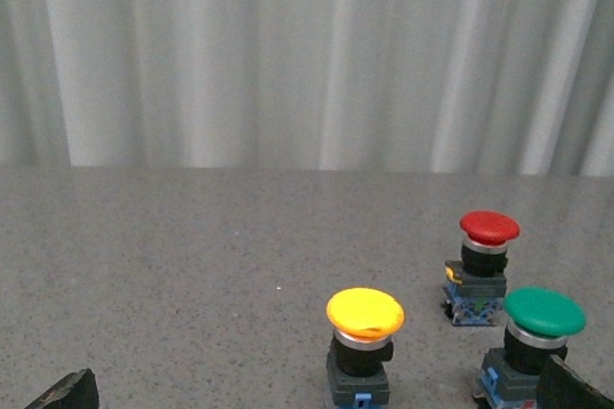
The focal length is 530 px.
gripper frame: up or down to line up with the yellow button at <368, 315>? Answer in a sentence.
Shift down.
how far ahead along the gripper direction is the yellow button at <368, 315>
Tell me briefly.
14.1 centimetres more.
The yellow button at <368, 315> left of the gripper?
no
